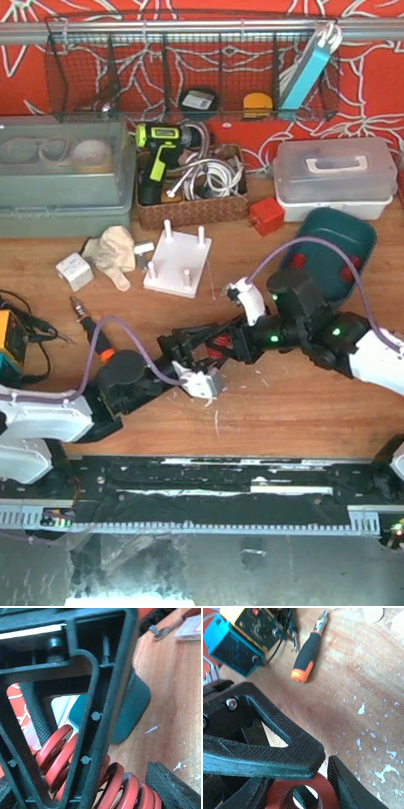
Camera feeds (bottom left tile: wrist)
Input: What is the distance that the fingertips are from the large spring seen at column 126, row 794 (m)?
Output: 0.026 metres.
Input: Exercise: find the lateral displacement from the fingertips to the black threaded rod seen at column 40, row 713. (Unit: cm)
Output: Should be 2.8 centimetres left.
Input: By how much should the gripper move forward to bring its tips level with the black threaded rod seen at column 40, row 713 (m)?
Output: 0.019 metres ahead.
